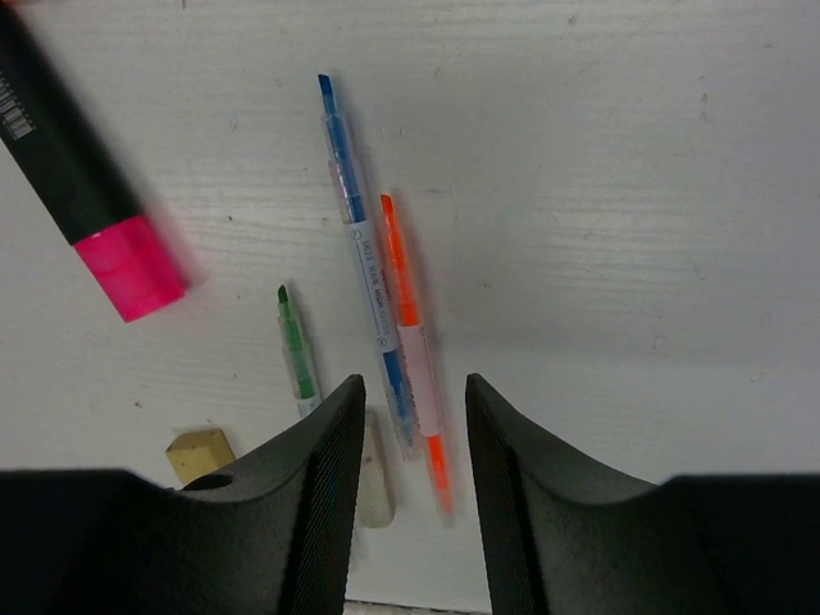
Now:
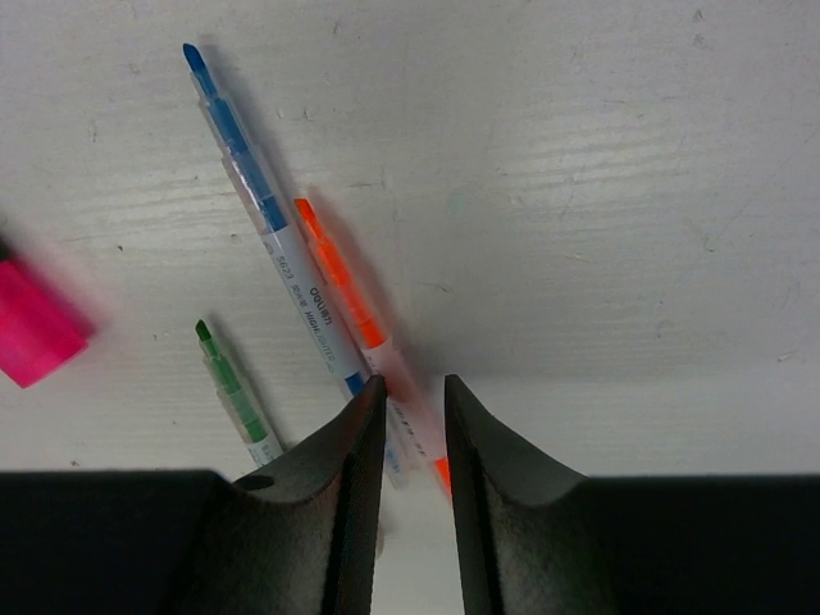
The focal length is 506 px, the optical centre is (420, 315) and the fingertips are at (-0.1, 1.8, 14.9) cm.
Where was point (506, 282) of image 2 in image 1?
[536, 284]
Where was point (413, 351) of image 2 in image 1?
[450, 333]
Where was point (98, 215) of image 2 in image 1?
[219, 189]
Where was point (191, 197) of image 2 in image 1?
[297, 185]
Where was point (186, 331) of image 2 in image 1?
[267, 294]
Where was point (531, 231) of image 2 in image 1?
[561, 245]
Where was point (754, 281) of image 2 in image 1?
[734, 308]
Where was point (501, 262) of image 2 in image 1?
[534, 267]
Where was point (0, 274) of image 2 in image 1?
[133, 226]
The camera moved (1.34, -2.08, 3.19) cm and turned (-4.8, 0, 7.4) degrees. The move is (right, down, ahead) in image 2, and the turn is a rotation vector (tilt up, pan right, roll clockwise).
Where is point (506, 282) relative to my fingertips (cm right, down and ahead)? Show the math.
Same point in image 1: (536, 284)
Lens distortion: small
With the camera's turn undone = (536, 284) rotated by (4.8, 0, -7.4) degrees = (529, 226)
Disparity in y = 226 - 282 = -56 px
Pixels from centre = 226 - 315 = -89 px
Depth = (focal length * move down - pixels from centre * move ahead) / disparity = (506 * (-2.08) - (-89) * 3.19) / (-56) = (-1052.48 - (-283.91)) / (-56) = -768.57 / (-56) = 13.7 cm
Right of the camera = (x - centre x) * depth / focal length = (506 - 420) * 13.7 / 506 = 2.3 cm
Down from the camera = (y - centre y) * depth / focal length = (282 - 315) * 13.7 / 506 = -0.9 cm
From the fingertips = (right, down, depth) - fingertips = (2.3, -0.9, 13.7) - (-0.1, 1.8, 14.9) = (2.4, -2.7, -1.2) cm
Would the fingertips close on that exact spot? no
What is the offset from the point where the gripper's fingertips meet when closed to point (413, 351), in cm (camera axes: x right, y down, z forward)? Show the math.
Same point in image 1: (450, 333)
Lens distortion: small
With the camera's turn undone = (450, 333) rotated by (4.8, 0, -7.4) degrees = (449, 287)
Disparity in y = 287 - 351 = -64 px
Pixels from centre = 287 - 315 = -28 px
Depth = (focal length * move down - pixels from centre * move ahead) / disparity = (506 * (-2.08) - (-28) * 3.19) / (-64) = (-1052.48 - (-89.32)) / (-64) = -963.16 / (-64) = 15.0 cm
Right of the camera = (x - centre x) * depth / focal length = (413 - 420) * 15.0 / 506 = -0.2 cm
Down from the camera = (y - centre y) * depth / focal length = (351 - 315) * 15.0 / 506 = 1.1 cm
From the fingertips = (right, down, depth) - fingertips = (-0.2, 1.1, 15.0) - (-0.1, 1.8, 14.9) = (-0.1, -0.7, 0.1) cm
Would the fingertips close on that exact spot? maybe
